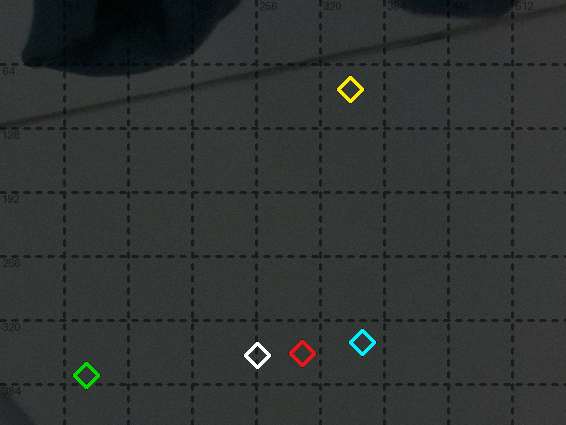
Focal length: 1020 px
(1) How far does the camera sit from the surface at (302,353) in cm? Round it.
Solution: 60
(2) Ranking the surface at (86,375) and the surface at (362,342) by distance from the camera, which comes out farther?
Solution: surface at (86,375)
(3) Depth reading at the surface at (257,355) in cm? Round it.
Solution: 62
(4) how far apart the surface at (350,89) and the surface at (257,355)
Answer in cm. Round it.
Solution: 23
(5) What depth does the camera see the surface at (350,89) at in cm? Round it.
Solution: 44
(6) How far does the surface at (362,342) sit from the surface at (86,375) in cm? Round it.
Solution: 24
